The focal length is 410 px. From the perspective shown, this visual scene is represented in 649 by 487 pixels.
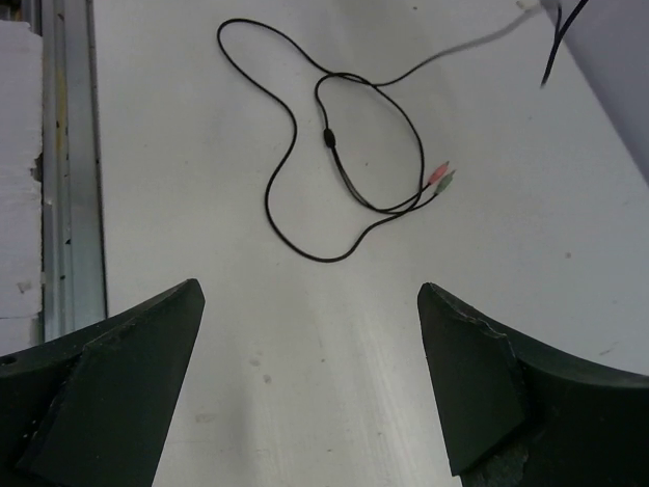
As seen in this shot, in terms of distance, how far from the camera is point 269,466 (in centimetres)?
28.9

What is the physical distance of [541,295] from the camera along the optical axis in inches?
17.14

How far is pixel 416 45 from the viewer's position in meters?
0.553

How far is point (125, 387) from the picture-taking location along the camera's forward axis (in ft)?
0.308

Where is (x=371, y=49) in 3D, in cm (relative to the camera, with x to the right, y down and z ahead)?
(6.0, -24.8, 51.9)

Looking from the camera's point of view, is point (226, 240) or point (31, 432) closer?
point (31, 432)

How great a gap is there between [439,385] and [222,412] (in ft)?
0.710

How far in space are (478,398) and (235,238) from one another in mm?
286

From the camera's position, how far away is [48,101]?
35.9cm

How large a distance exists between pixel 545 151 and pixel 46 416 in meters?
0.607

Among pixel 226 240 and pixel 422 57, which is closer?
pixel 226 240

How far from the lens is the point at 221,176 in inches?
14.83

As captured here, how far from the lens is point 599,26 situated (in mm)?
630

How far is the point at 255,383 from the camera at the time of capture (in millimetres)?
310

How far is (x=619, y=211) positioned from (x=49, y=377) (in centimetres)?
64.7

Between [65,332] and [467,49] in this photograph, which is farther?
[467,49]

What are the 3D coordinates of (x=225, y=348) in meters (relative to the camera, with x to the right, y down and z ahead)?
(-0.076, 0.081, 0.314)

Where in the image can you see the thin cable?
[294, 190]
